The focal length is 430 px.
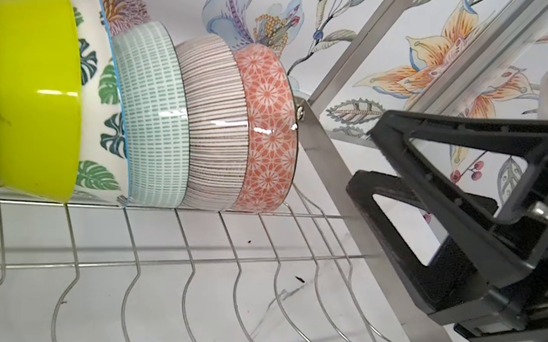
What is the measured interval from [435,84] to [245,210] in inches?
18.21

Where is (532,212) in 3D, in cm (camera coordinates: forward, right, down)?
(18.3, 9.6, 1.6)

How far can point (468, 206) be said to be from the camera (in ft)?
0.61

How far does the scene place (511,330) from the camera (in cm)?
19.8

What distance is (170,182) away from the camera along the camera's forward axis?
24.5 cm

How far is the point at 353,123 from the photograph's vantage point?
0.69 m

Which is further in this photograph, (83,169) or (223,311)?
(223,311)

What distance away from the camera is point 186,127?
0.24 m

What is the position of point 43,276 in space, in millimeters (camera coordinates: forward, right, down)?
(247, -147, 62)

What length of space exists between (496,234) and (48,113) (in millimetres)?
195

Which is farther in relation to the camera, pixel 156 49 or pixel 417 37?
pixel 417 37

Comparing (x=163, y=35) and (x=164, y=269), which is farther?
(x=164, y=269)

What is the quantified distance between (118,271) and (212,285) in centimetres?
7.5

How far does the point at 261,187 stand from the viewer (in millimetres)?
287

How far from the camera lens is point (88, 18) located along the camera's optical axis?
206mm

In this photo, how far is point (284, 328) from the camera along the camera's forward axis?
0.34 meters

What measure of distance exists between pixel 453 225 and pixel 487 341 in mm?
73

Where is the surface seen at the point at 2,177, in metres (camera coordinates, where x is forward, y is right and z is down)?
(0.201, -0.139, 0.003)

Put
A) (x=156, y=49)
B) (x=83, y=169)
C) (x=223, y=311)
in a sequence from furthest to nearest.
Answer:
(x=223, y=311) > (x=156, y=49) > (x=83, y=169)

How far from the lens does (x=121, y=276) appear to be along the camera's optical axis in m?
0.28

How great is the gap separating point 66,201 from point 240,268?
0.16 m

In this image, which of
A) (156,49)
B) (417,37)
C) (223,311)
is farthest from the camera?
(417,37)

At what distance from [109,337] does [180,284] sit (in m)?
0.07
